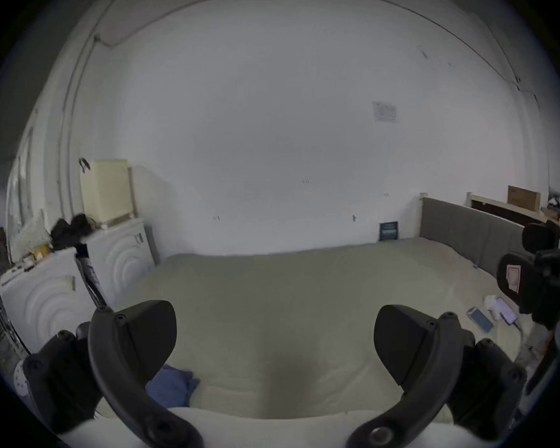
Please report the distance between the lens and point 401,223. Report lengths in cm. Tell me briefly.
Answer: 120.8 cm.
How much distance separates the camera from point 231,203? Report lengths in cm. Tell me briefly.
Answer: Approximately 117.9 cm.
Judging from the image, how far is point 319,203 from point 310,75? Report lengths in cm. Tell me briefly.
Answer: The distance is about 93.1 cm.
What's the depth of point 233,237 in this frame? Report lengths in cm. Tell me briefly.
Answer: 123.7 cm from the camera.
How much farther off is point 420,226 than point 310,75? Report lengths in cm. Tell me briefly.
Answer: Close to 19.9 cm.
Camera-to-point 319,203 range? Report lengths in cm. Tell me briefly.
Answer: It's roughly 117.6 cm from the lens.
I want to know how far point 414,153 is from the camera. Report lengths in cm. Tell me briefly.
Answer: About 106.8 cm.
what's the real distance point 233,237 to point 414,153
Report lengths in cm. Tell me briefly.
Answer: The distance is about 155.1 cm.
